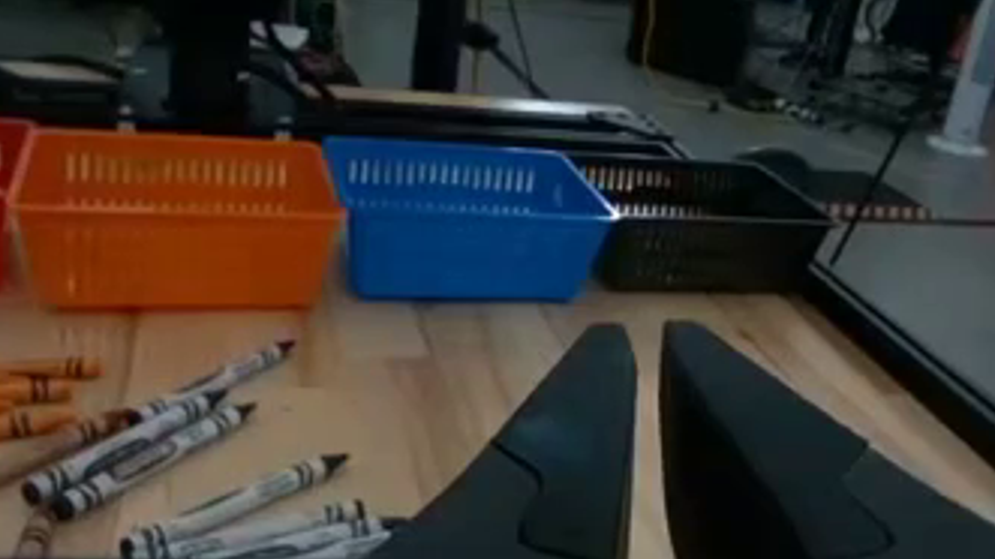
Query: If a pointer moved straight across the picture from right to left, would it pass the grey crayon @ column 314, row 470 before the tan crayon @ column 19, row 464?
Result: Yes.
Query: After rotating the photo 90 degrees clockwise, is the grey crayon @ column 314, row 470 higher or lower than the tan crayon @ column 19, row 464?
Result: Lower.
